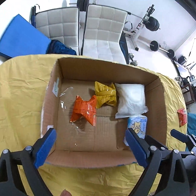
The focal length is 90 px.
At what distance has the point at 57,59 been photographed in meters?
0.207

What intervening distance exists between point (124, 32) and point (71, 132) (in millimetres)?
2149

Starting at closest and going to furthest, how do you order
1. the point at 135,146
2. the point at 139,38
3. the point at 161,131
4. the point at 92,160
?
the point at 135,146, the point at 92,160, the point at 161,131, the point at 139,38

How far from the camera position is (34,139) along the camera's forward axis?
0.220m

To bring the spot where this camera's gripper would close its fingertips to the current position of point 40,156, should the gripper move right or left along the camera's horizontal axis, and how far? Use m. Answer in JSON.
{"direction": "left", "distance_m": 0.042}

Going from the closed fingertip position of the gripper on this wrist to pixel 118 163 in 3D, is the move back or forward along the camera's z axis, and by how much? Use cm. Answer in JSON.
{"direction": "forward", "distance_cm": 3.5}

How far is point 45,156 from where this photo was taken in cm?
6.9

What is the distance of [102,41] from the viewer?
0.858m

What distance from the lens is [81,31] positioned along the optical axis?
2.981 ft

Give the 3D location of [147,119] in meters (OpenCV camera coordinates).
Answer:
(0.186, 0.078, 0.300)

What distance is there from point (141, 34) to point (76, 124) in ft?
7.948

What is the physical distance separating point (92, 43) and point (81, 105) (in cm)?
81.8

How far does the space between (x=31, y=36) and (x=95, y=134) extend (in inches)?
27.44

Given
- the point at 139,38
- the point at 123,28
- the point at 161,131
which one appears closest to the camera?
the point at 161,131

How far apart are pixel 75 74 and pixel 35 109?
0.577 ft

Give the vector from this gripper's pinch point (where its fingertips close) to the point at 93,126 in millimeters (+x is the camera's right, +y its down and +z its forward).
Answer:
(-2, 48, 147)

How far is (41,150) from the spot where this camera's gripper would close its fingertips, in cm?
7.7

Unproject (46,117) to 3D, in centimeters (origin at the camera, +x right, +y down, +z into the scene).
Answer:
(-11.4, 4.2, 18.1)

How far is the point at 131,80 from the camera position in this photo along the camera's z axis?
0.304 m

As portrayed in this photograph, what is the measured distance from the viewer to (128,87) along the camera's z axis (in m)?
0.281

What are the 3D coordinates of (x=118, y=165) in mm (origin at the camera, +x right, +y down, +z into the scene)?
(48, 146, 158)

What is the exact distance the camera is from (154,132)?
256 millimetres

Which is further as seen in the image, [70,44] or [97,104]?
[70,44]

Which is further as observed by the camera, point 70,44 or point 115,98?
point 70,44

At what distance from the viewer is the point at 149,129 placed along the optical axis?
0.923ft

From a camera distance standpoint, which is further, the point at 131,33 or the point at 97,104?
the point at 131,33

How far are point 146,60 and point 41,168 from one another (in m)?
2.001
